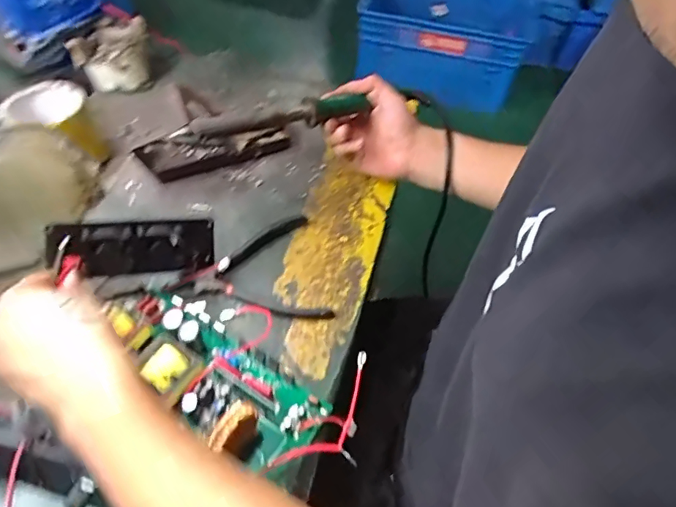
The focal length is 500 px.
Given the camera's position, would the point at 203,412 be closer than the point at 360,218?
Yes

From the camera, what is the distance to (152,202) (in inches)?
20.95

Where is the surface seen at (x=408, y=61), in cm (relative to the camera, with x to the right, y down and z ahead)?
(23.6, -64.3, 166.7)

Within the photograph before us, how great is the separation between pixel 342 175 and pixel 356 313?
18.2 cm

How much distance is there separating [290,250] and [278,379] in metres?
0.143

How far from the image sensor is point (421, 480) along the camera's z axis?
0.356 meters

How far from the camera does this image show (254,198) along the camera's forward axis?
1.812 feet

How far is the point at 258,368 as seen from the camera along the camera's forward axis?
0.427 m

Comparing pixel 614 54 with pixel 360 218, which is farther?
pixel 360 218

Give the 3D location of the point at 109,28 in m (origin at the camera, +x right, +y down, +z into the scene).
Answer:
(-0.289, -0.283, 0.629)

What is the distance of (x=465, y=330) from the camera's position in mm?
321

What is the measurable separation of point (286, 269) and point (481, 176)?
0.221 metres

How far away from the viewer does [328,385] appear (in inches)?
16.58

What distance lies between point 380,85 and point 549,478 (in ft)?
1.507

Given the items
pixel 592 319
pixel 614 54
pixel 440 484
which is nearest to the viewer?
pixel 592 319

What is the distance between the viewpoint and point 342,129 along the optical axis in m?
0.515

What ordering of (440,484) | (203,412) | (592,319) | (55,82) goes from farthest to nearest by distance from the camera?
(55,82)
(203,412)
(440,484)
(592,319)

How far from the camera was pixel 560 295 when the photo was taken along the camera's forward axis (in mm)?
184

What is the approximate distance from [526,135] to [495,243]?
189.8 cm

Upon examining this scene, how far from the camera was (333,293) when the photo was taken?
480mm

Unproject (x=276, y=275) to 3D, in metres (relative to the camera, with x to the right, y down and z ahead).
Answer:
(-0.062, 0.022, 0.499)

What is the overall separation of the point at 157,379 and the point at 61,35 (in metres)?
0.478

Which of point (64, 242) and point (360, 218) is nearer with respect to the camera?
point (64, 242)
